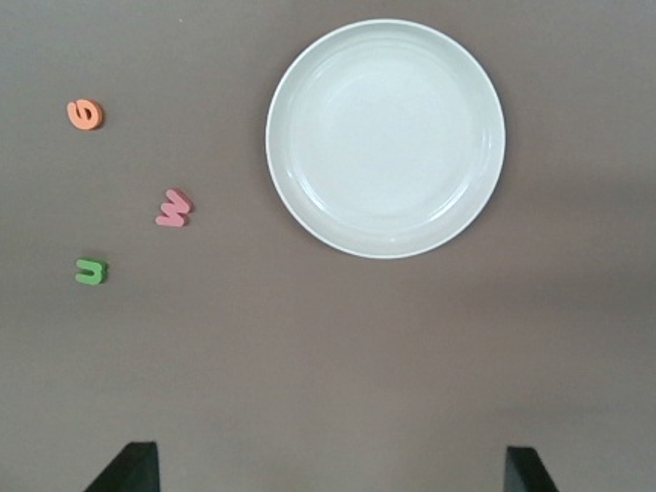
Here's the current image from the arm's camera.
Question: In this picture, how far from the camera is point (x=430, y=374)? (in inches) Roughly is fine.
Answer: 23 in.

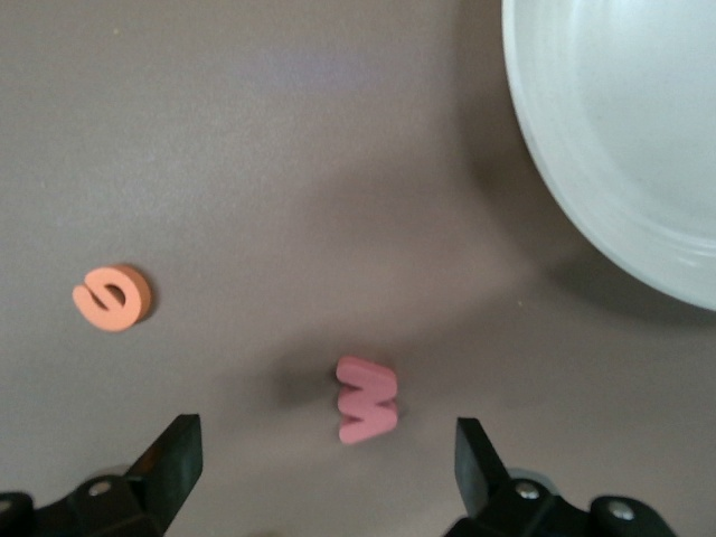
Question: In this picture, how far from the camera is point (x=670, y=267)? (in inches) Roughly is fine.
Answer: 6 in.

